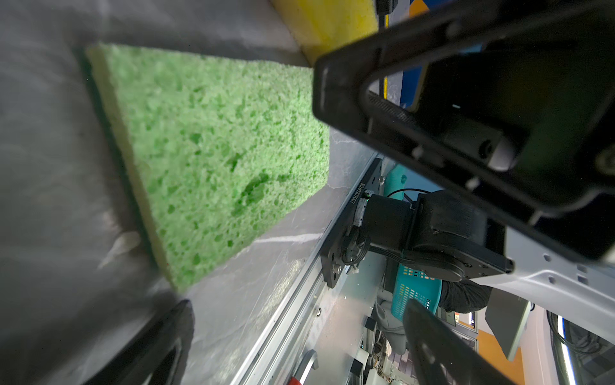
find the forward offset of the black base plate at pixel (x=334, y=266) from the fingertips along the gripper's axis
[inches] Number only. 4.9
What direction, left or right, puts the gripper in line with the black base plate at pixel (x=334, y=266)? right
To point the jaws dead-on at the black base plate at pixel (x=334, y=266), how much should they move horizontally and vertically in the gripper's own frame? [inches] 1.7 to the right and 3.9 down
